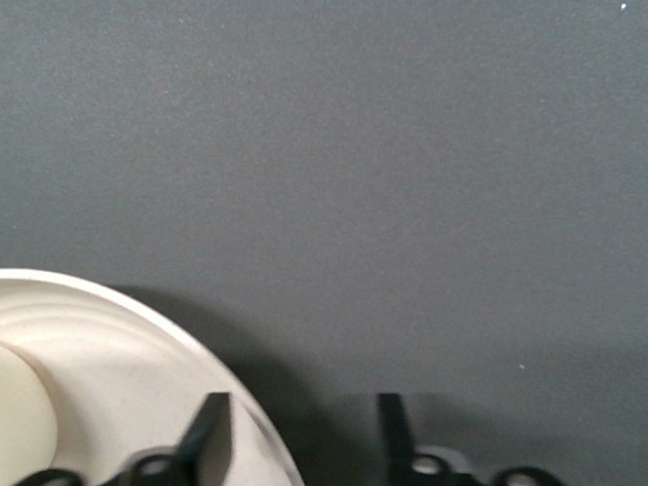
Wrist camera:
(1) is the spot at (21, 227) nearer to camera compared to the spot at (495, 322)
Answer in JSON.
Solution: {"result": false}
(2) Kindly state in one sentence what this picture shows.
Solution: The picture shows a robot gripper's two black fingers near a pale plate with a rounded, cream-coloured object on it, set on a dark grey surface.
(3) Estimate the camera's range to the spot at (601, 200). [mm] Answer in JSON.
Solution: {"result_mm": 159}
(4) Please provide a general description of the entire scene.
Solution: A pale, round plate holding a smooth, cream-coloured rounded object is partly visible at the lower left, resting on a plain dark grey surface. Two black gripper fingers extend into view along the bottom edge. The remainder of the surface is largely empty, apart from shadows and a few tiny light specks.
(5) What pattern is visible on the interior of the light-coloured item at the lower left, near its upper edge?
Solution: Faint, curved concentric ridges are visible there.
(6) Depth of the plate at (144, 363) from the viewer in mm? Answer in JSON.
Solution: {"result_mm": 180}
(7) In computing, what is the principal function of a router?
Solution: A router forwards data packets between different computer networks.
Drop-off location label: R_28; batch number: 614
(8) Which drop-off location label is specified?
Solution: The specified drop-off location label is R_28.
